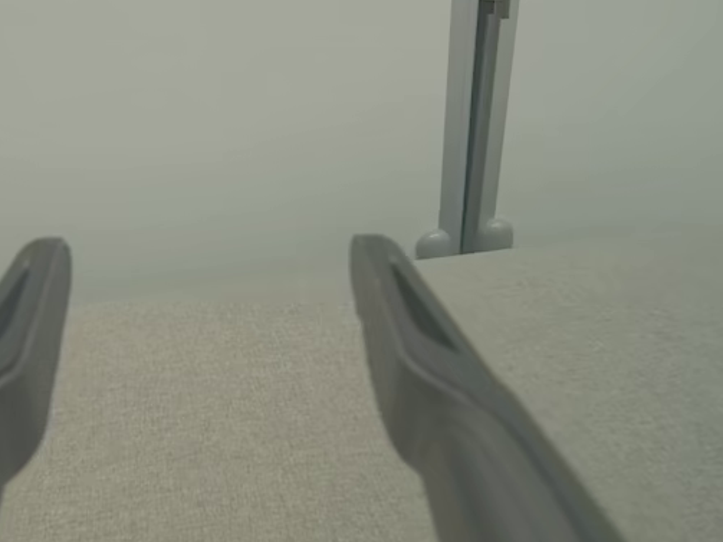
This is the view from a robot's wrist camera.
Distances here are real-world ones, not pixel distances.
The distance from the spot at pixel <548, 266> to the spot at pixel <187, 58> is 38.5 centimetres.
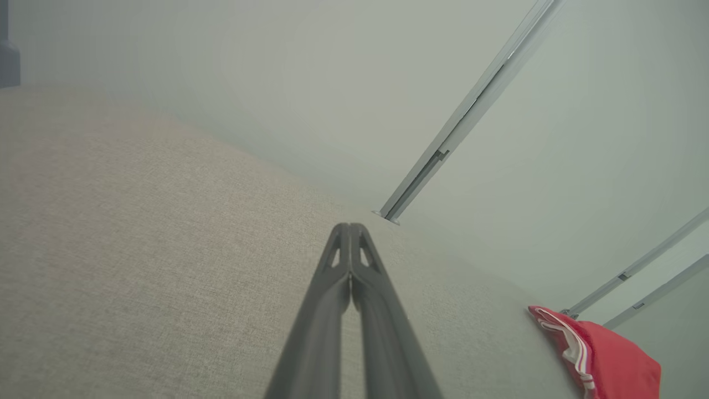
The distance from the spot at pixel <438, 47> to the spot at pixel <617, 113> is 56.7 centimetres.
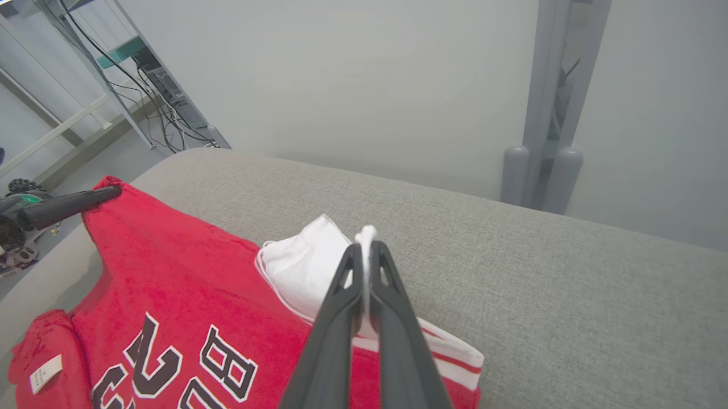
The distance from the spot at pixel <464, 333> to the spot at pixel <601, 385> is 8.2 centimetres.
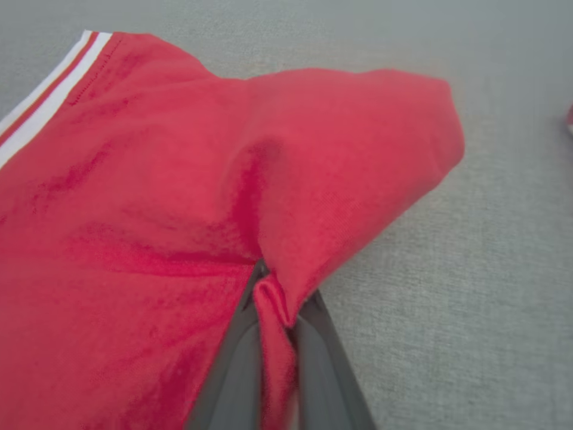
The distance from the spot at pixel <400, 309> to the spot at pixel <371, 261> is 2.6 centimetres.
